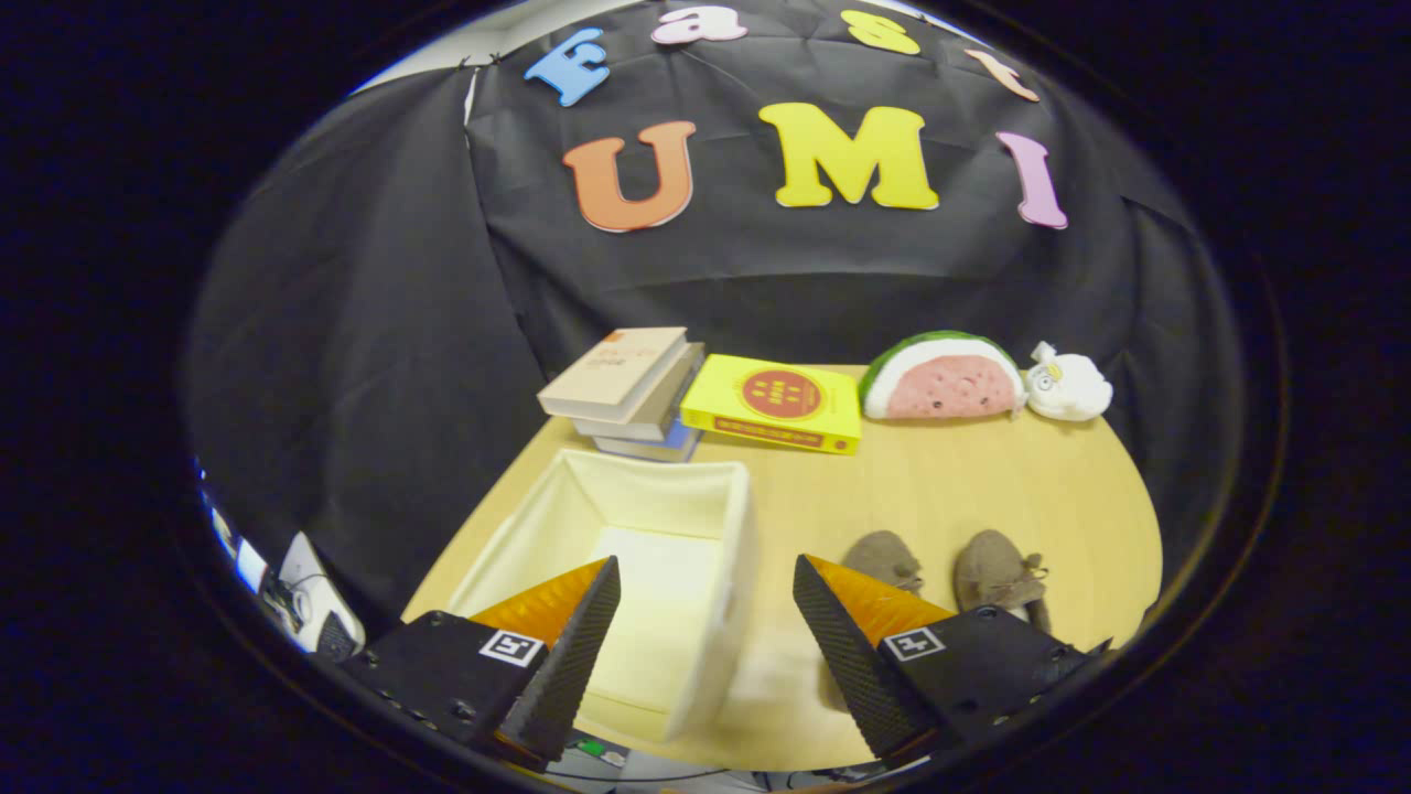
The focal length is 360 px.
Q1. Checking: how far is the wooden table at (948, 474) from my camera right now?
A. 29.3 inches
B. 16.7 inches
A1. B.

Q2. From the camera's point of view, which is nearer: the cream fabric storage box or the watermelon-slice plush?
A. the watermelon-slice plush
B. the cream fabric storage box
A2. B.

Q3. real length of the yellow book?
A. 10.6 inches
B. 2.3 inches
C. 3.8 inches
D. 6.4 inches
A3. A.

Q4. What's the depth of the yellow book in this frame?
A. 42.9 inches
B. 21.2 inches
C. 10.5 inches
D. 5.2 inches
A4. B.

